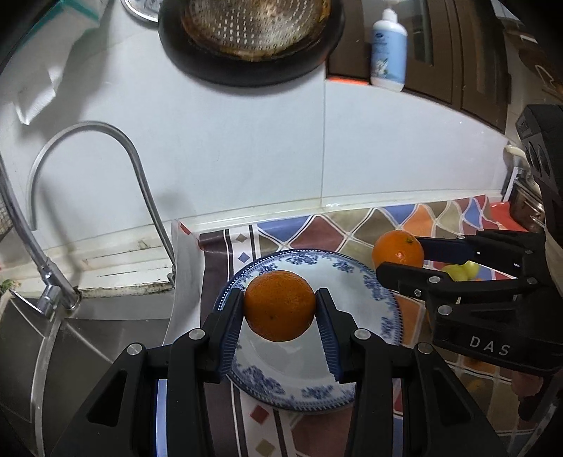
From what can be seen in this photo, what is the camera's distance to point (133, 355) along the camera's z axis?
0.187 ft

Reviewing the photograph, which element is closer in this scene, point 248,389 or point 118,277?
point 248,389

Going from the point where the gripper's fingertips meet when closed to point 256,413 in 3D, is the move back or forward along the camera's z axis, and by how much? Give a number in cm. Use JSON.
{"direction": "forward", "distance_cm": 2.3}

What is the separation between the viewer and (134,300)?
0.917 ft

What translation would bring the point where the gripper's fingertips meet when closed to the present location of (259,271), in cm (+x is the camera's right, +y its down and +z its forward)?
(-2.6, 0.9, 15.8)

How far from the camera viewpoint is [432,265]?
0.28 m

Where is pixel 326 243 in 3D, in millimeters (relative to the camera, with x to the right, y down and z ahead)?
(76, 8, 339)

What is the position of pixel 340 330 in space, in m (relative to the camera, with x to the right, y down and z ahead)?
(0.025, 0.038, 0.081)

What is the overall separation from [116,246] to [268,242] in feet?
0.90

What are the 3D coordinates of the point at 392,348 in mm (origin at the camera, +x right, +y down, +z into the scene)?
(44, 43, 68)

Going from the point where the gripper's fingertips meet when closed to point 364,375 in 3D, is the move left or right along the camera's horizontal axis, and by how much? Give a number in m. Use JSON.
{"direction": "right", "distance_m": 0.027}

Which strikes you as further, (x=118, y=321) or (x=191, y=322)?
(x=118, y=321)

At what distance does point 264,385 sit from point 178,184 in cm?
27.7

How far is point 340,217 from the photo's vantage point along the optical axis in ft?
1.10

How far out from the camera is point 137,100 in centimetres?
19.3

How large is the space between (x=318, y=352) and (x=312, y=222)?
0.19 meters

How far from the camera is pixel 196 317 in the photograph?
9.34 inches

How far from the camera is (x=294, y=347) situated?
208mm

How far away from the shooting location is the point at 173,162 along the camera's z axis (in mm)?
260

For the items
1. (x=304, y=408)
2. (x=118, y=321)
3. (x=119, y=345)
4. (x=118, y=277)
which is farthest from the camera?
(x=118, y=277)

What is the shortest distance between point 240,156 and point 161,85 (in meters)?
0.15

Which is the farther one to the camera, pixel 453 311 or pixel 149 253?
pixel 149 253

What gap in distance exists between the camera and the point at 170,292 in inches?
11.61

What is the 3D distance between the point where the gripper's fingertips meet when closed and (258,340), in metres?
0.12

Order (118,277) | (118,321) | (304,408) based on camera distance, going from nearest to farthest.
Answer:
(304,408) → (118,321) → (118,277)

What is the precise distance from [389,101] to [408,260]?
27.3cm

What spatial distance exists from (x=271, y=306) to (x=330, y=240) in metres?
0.26
